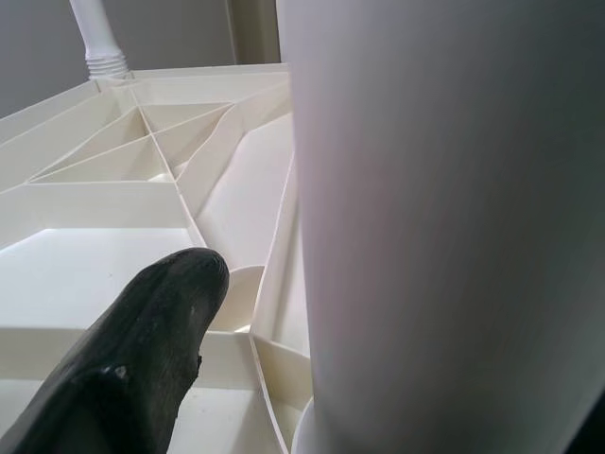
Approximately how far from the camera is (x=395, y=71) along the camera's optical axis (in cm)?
5.0

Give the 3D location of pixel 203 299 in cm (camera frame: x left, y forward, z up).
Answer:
(2.1, 7.9, -1.6)

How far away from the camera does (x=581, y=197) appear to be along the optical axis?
0.05 meters

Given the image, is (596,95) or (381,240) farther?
(381,240)

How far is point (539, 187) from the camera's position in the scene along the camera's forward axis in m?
0.05

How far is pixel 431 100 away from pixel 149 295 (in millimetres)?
57

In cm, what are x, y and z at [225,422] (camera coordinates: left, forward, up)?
(2.5, 12.4, -6.5)

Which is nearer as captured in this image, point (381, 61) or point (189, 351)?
point (381, 61)

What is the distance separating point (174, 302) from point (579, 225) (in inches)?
2.58

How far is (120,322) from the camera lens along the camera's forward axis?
0.06m

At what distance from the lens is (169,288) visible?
72 millimetres

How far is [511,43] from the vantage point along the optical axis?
0.04 meters

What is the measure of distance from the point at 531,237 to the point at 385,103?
0.090 ft

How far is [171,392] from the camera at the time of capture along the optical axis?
0.07 meters

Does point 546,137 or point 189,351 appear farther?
point 189,351

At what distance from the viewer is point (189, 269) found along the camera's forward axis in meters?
0.08

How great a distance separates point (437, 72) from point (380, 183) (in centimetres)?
1.8

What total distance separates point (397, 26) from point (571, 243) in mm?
37

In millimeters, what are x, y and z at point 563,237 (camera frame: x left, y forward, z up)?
(-35, 51, -2)

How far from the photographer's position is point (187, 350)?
2.84 inches
